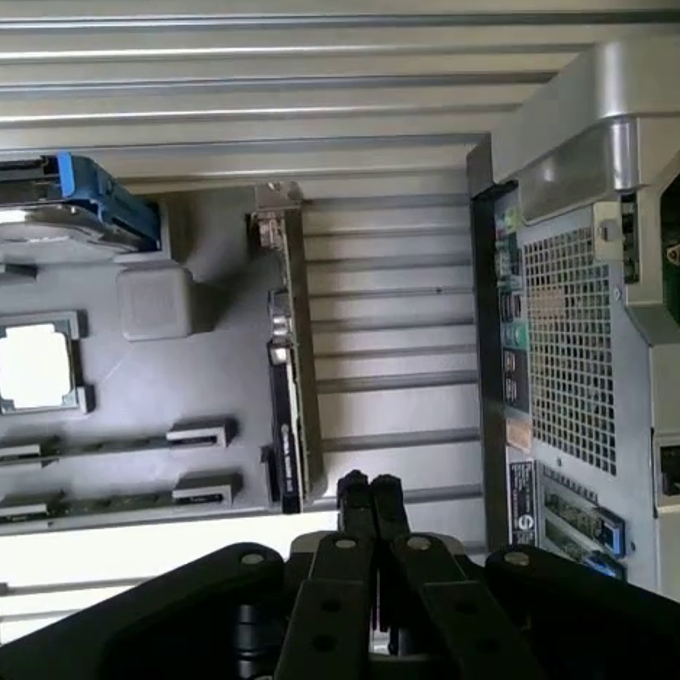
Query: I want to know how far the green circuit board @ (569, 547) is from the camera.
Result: 32.3cm
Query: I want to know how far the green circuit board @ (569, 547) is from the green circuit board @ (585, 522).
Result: 4.8cm
